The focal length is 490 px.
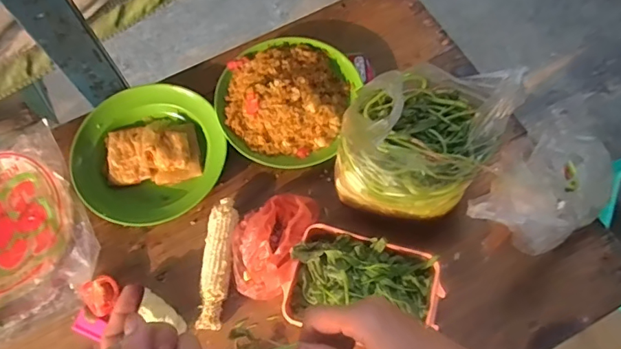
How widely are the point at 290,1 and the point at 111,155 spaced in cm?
160.1

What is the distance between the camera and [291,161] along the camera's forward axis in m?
0.706

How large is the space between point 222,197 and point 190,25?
154.8 cm

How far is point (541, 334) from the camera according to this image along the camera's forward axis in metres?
0.628

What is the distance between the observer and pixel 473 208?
0.595 meters

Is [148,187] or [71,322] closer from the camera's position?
[71,322]

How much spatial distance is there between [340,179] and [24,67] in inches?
30.16

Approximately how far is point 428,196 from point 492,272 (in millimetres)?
149

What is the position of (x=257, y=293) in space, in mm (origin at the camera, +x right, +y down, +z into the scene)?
(-67, 150, 616)

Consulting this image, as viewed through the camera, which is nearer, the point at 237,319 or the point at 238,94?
the point at 237,319

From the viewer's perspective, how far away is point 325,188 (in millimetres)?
720

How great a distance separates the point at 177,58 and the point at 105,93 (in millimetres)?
1355

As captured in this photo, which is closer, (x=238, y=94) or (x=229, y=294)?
(x=229, y=294)

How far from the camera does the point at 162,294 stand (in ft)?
2.113

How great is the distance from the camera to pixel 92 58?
0.676 meters

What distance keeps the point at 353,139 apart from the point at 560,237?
0.253 m

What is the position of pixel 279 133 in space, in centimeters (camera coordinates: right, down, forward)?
(-4.5, -5.8, 70.7)

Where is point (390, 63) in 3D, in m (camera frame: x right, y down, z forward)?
(0.135, -0.188, 0.839)

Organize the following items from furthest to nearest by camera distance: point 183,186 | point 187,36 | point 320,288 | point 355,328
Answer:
point 187,36 → point 183,186 → point 320,288 → point 355,328

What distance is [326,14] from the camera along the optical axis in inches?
34.45

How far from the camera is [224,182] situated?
71.0 centimetres

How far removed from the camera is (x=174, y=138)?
71.1cm

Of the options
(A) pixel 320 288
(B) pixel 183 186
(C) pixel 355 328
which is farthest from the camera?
(B) pixel 183 186
